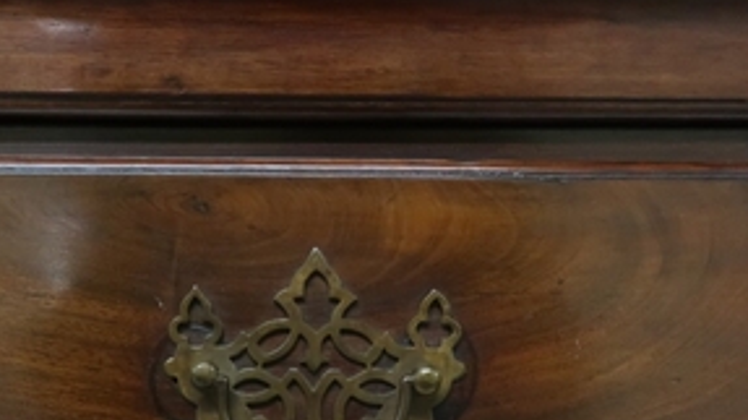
(1) Is it more than 120 centimeters from the camera to the brass handle terminal? Answer yes or no.
Solution: no
(2) Could you check if the surface at column 585, row 63 is closer to the camera than 30 centimeters? Answer yes or no.
Solution: no
(3) Could you tell me how far apart the surface at column 415, row 233 and the brass handle terminal at column 314, row 376 really are?
Solution: about 6.3 centimeters
(4) So how far away from us is the surface at column 251, row 150 in this picture?
Solution: about 75.9 centimeters
(5) Distance of the surface at column 444, row 254 from camera < 100 centimeters? Answer yes or no.
Solution: yes
